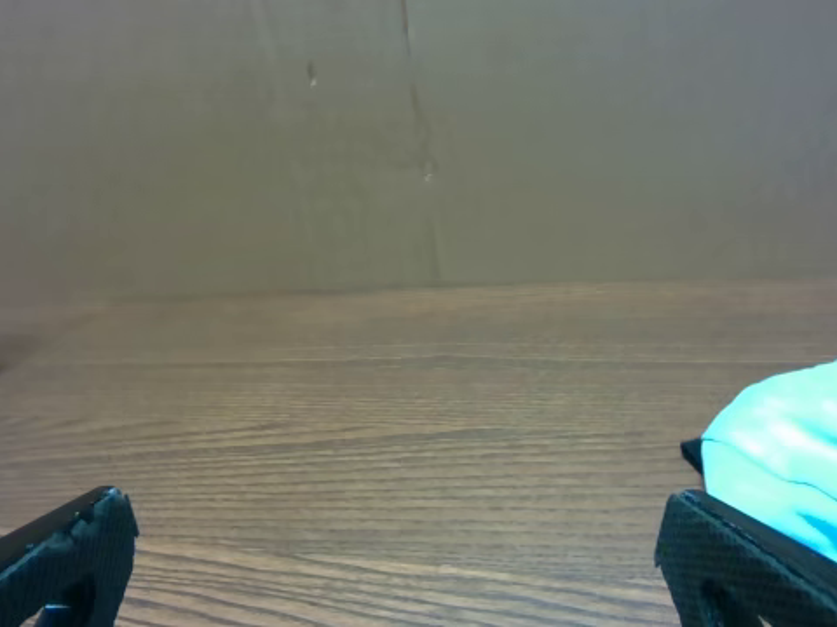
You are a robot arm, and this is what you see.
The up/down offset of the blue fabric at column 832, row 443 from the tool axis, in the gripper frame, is 12 cm down.
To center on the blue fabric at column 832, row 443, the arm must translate right.
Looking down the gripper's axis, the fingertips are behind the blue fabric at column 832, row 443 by 18 cm.
